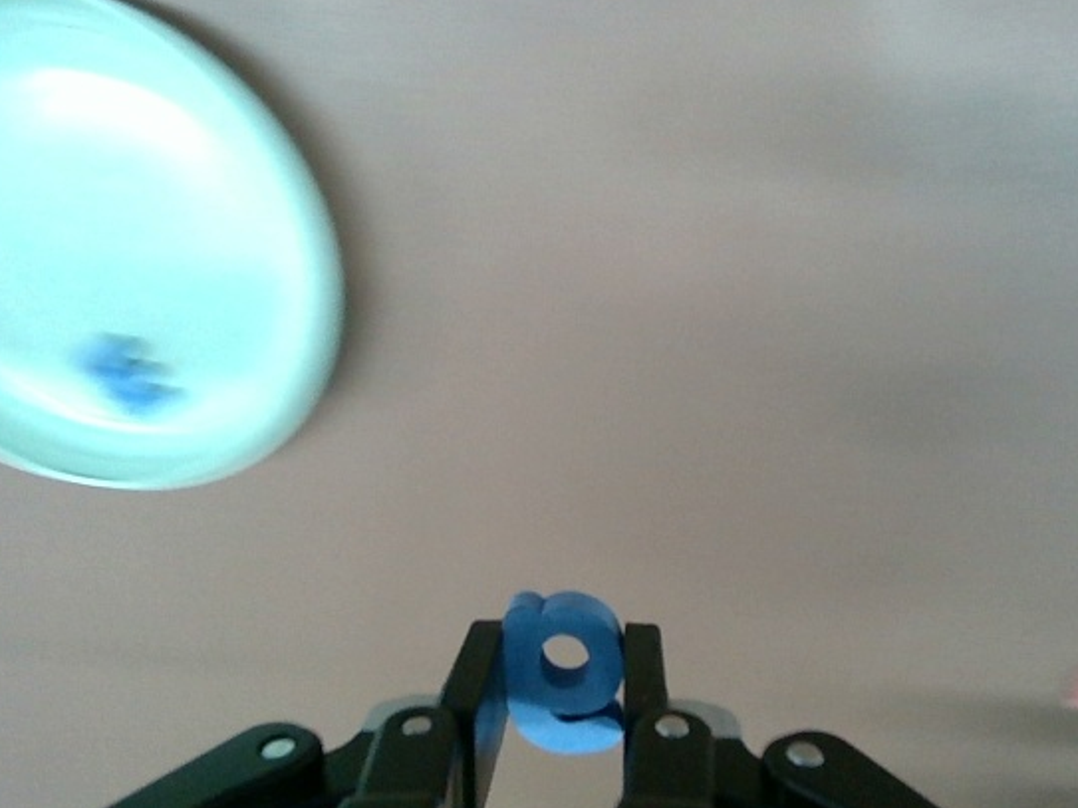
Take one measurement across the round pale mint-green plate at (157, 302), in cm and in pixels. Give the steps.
True size ≈ 18.8 cm
Opposite edges: (156, 20), (156, 487)
Apparent size = 487 - 20 = 467 px
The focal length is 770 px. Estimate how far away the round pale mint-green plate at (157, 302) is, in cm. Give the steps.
Distance = focal length * true size / apparent size = 770 * 18.8 / 467 = 31.0 cm
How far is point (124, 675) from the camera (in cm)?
41.1
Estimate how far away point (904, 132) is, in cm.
30.0
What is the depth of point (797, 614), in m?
0.396
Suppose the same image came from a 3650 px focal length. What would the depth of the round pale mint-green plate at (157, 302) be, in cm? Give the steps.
Distance = focal length * true size / apparent size = 3650 * 18.8 / 467 = 146.9 cm
